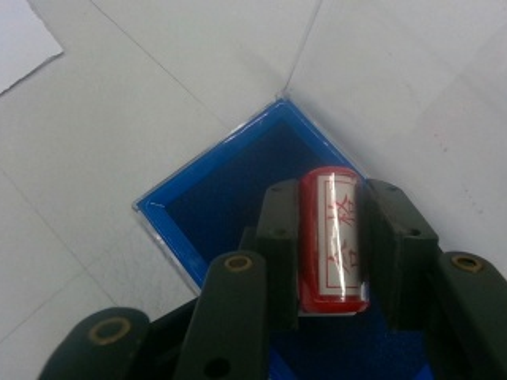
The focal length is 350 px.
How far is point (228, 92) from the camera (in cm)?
18.2
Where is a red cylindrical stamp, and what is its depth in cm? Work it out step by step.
Location: (331, 285)
Opposite edges: (334, 167), (334, 312)
Apparent span = 312 − 167 = 145 px
Actual span ≈ 3.7 cm
Depth = focal length × actual span ÷ apparent span = 350 × 3.7 ÷ 145 = 8.9 cm
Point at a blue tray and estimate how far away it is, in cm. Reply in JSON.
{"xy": [198, 209], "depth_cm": 14.7}
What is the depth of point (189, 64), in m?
0.19
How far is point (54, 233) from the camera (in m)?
0.16
